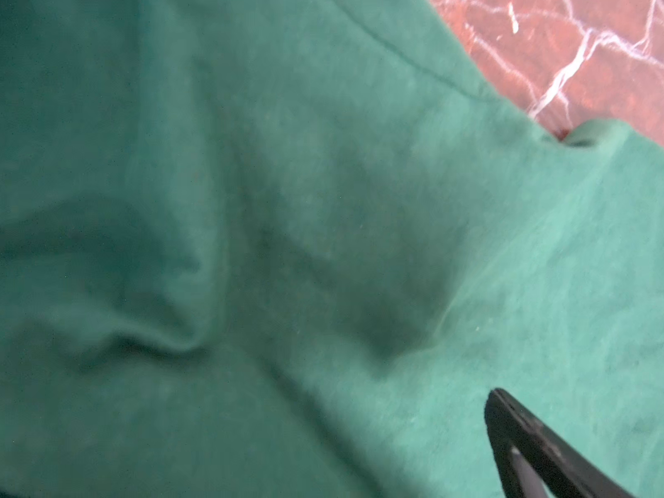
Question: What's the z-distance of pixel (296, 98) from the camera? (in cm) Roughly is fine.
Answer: Roughly 10 centimeters.

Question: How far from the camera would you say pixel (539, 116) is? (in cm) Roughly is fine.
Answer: Roughly 13 centimeters.

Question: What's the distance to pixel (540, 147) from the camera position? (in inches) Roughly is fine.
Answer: Roughly 5 inches.

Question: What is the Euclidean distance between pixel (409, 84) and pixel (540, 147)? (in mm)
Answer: Roughly 72 millimeters.

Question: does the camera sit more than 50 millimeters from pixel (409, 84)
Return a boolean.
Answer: True

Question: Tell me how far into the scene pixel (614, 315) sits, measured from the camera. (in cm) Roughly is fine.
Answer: Roughly 15 centimeters.

